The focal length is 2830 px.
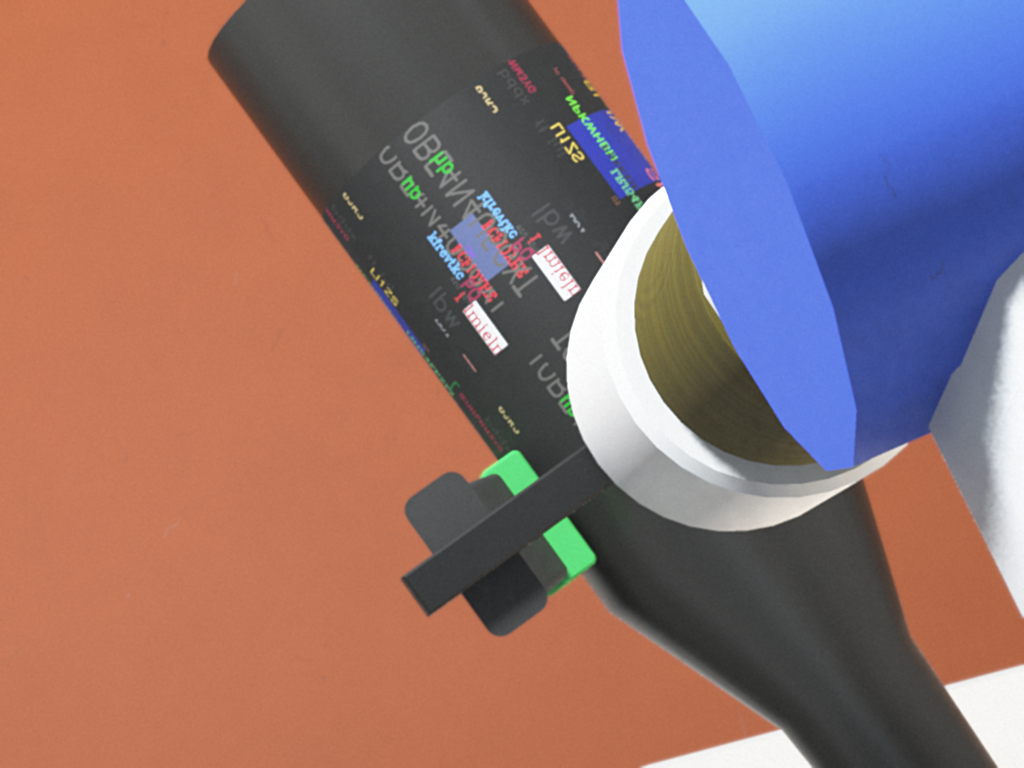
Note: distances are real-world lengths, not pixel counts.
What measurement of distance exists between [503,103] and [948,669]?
1074 millimetres

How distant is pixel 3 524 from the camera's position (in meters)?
1.591

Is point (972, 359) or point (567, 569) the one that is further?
point (567, 569)

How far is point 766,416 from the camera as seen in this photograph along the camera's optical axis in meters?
0.403

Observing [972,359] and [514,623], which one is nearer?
[972,359]

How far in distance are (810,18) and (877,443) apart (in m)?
0.047

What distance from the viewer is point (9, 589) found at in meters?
1.581

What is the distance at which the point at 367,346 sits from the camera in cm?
162.0

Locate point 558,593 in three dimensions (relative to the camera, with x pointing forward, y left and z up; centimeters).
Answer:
(158.2, -2.6, -11.7)

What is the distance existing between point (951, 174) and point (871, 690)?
10.90 inches

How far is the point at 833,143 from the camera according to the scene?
0.283m

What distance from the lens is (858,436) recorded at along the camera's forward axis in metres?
0.299

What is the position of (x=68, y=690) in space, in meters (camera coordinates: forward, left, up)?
(1.565, 0.245, -0.169)

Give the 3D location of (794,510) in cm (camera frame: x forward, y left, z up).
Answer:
(46.8, -4.7, -2.1)

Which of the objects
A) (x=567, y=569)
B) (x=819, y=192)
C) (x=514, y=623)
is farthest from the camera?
(x=567, y=569)

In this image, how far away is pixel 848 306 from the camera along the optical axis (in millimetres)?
286

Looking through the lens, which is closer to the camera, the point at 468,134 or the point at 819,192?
the point at 819,192

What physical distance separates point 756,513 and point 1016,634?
3.752 ft

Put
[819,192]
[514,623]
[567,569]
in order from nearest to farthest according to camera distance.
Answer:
1. [819,192]
2. [514,623]
3. [567,569]

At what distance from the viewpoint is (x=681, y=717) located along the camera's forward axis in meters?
1.563

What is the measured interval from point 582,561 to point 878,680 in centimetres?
6.4

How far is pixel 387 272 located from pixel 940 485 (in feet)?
3.538

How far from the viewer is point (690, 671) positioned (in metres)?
1.570
